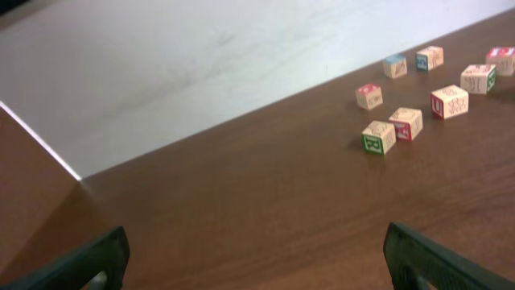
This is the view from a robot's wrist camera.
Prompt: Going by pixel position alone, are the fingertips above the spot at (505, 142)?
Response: No

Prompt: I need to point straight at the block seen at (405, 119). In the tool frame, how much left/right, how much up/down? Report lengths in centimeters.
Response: 19.1cm right, then 4.6cm down

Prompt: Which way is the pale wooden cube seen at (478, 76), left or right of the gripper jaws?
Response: Right

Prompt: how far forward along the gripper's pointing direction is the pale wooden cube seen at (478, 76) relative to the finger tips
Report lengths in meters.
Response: About 0.291m

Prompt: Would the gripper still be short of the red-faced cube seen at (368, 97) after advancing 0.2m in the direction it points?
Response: Yes

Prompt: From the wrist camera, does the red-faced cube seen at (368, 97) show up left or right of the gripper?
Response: Right

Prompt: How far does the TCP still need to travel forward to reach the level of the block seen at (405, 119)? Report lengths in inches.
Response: About 9.7in

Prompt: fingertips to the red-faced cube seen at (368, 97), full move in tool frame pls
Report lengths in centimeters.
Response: 18.3cm right, then 4.5cm down, then 35.1cm forward

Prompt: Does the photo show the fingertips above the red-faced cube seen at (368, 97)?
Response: No

